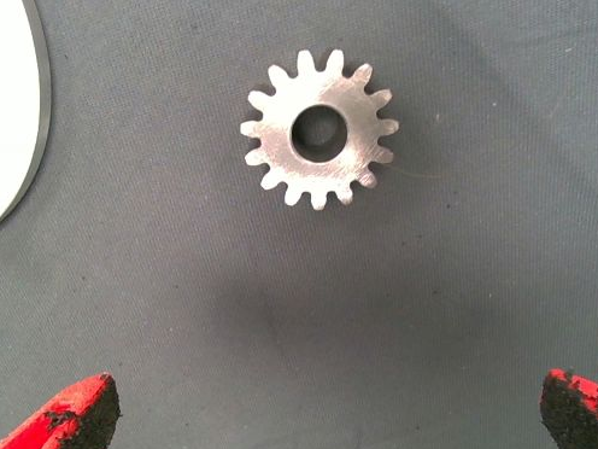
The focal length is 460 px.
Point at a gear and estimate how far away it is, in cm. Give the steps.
Pixel: (317, 178)
Edge pixels: (307, 51), (330, 191)
Size in pixels = sqrt((330 - 307)**2 + (191 - 51)**2) = 142 px
Physical size ~ 3.6 cm
Depth = focal length * physical size / size in pixels = 460 * 3.6 / 142 = 11.7 cm
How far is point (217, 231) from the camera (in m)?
0.159
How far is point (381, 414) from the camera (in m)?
0.194
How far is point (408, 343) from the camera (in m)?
0.179
